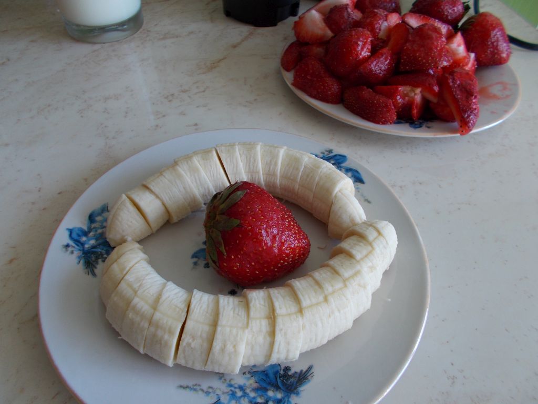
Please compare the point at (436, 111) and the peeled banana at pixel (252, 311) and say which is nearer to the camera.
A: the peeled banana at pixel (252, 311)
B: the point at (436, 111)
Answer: A
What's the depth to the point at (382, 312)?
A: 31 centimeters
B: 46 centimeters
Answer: A
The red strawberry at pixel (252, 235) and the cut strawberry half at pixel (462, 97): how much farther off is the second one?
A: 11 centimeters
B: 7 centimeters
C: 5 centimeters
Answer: A
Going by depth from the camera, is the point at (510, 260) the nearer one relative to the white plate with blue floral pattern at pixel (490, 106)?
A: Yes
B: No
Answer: A
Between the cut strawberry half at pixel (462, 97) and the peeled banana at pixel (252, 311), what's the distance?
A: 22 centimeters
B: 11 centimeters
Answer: A
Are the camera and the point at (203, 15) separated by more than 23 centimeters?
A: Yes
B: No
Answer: A
